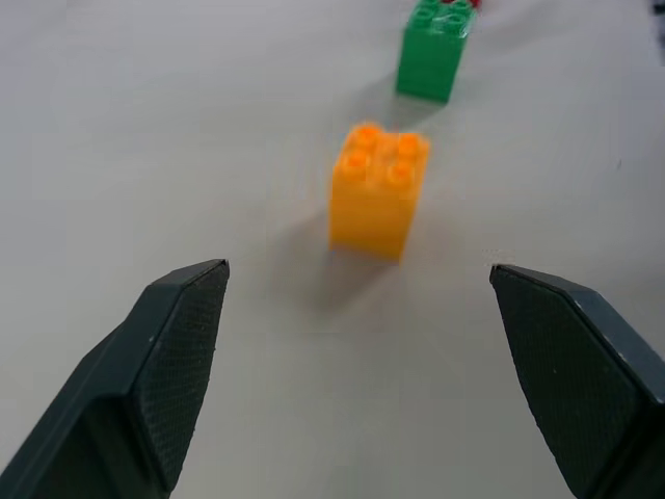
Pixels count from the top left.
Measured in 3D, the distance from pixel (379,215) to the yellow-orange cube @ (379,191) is 11 mm.
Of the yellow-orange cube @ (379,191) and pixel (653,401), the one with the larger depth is the yellow-orange cube @ (379,191).
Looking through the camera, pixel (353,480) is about 105 mm away.
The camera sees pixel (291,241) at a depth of 171 mm.
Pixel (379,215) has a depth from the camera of 155 mm.
